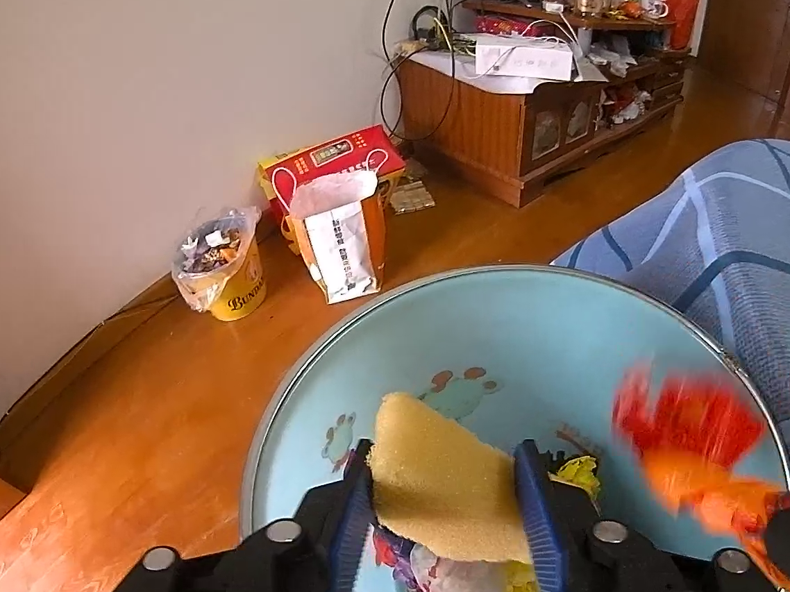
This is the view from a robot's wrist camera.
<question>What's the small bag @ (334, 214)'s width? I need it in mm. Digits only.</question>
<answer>195</answer>
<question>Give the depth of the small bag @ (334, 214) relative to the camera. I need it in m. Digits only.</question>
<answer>0.830</answer>
